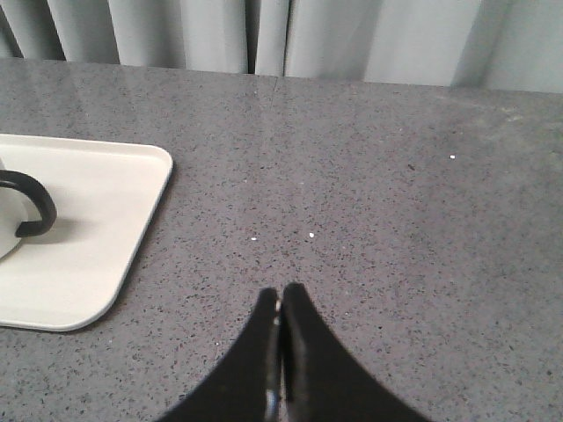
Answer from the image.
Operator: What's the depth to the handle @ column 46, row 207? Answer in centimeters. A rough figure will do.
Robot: Roughly 35 cm from the viewpoint.
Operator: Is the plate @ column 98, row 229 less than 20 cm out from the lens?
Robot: Nope.
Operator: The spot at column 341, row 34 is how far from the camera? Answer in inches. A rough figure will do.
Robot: The depth is 23 in.
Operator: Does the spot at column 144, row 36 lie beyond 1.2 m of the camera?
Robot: Nope.
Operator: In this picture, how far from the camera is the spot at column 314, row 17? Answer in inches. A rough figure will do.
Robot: Estimated at 22 in.
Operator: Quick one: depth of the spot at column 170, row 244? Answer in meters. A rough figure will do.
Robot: Its depth is about 0.38 m.
